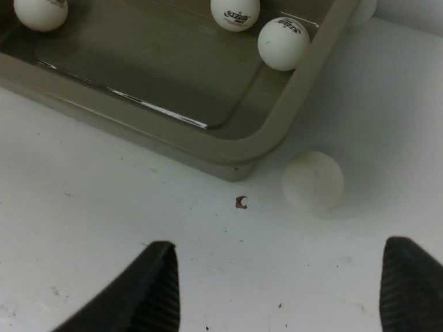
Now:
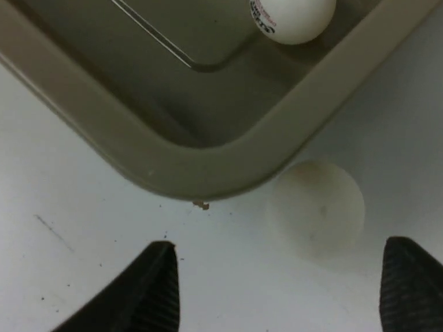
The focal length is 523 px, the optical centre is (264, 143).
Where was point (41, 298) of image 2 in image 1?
hidden
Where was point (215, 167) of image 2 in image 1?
[255, 143]
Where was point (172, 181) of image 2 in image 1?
[236, 155]
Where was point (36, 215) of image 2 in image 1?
[140, 242]
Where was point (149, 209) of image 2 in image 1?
[210, 218]
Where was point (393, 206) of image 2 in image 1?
[360, 172]
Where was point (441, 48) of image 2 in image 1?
[356, 75]
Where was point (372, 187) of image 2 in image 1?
[343, 165]
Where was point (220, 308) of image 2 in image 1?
[275, 261]
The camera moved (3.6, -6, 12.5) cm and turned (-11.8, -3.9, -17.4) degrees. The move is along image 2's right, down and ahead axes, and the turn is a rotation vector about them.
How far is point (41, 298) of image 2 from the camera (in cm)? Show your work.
Same point in image 1: hidden, so can't triangulate
Depth by eye ≈ 21.4 cm
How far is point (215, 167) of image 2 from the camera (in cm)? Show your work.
Same point in image 1: (255, 143)
Lens distortion: small
Corrected for the turn = (255, 143) rotated by (11.8, 3.9, 17.4) degrees = (307, 38)
Disparity in y = 38 - 167 = -129 px
Pixels from centre = 38 - 143 = -105 px
Depth = (focal length × move down - pixels from centre × move ahead) / disparity = (523 × (-6) - (-105) × 12.5) / (-129) = (-3138 - (-1312.5)) / (-129) = -1825.5 / (-129) = 14.2 cm
